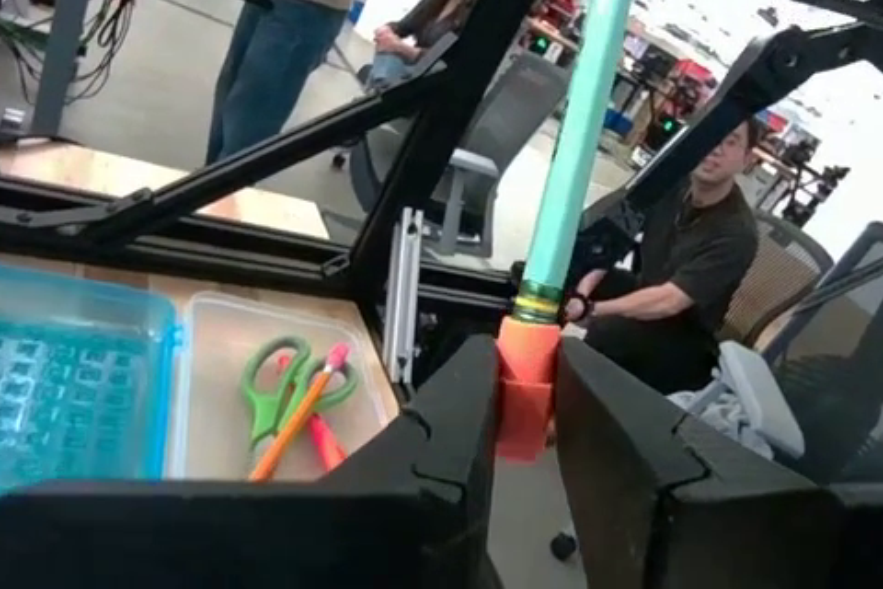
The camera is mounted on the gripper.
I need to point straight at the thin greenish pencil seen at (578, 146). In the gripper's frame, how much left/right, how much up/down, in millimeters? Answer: 7 mm right / 39 mm up.
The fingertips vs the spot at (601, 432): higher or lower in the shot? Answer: Higher.
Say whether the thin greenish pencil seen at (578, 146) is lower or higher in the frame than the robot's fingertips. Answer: Higher.
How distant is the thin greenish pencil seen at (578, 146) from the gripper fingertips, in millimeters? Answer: Around 41 mm.
